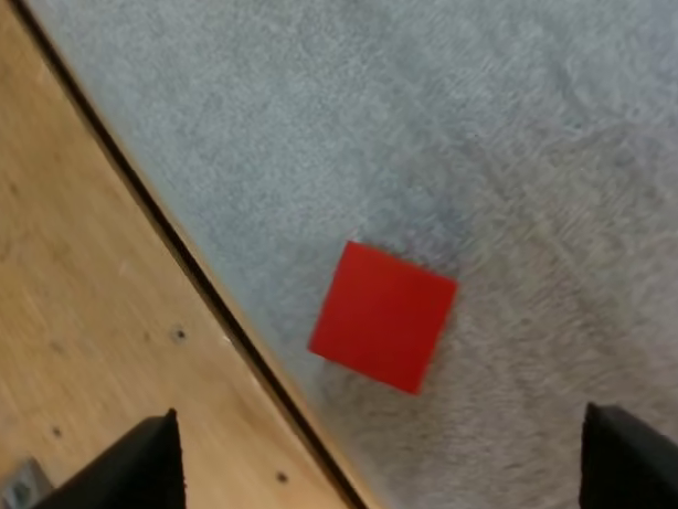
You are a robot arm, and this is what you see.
Give the depth of the desk near (70, 271) relative to the camera. about 28.3 centimeters
camera to the point at (152, 304) distance pls about 27.7 centimeters
how far apart the desk near (70, 271) and the red cube near (383, 316) about 14.2 centimeters
